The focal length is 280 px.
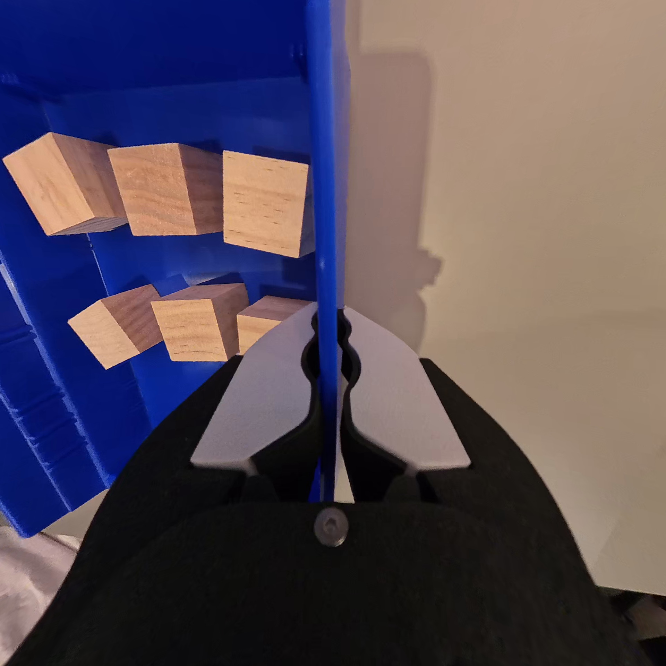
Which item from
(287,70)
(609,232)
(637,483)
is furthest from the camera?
(637,483)

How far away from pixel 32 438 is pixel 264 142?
229 millimetres

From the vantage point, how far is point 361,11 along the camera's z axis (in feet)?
0.43

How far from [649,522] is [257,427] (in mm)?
354

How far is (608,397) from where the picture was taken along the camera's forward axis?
0.19 m

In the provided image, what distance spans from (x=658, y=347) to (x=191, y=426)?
259 mm

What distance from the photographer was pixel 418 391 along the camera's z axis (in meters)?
0.08

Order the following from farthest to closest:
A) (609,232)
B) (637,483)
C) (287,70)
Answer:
1. (637,483)
2. (609,232)
3. (287,70)

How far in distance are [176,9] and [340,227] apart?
100 millimetres

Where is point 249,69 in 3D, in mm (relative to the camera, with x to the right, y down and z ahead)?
(-39, -122, 130)

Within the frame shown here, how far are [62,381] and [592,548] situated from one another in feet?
1.50

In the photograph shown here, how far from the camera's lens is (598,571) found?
10.55 inches

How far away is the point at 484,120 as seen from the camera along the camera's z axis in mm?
141

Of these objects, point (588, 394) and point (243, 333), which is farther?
point (588, 394)

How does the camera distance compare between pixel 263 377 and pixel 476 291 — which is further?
pixel 476 291

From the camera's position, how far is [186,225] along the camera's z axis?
0.448 feet

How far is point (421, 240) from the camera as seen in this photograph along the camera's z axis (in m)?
0.17

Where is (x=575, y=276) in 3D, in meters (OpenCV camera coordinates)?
(0.142, -0.033, 0.164)

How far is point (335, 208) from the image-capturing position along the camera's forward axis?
0.252 ft

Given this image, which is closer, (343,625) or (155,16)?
(343,625)

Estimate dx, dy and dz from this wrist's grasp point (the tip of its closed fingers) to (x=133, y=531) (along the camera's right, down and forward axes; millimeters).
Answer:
(-36, 46, -92)

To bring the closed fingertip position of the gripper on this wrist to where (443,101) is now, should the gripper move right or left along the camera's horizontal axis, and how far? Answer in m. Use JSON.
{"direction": "right", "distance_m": 0.056}

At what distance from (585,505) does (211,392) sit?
0.32 metres

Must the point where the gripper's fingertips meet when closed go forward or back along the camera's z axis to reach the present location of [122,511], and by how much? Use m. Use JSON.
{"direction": "back", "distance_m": 0.089}

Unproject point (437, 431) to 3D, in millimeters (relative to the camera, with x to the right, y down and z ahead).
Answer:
(26, 25, 70)

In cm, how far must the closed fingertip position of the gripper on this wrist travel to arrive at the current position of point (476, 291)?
9.8

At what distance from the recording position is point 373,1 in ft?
0.43
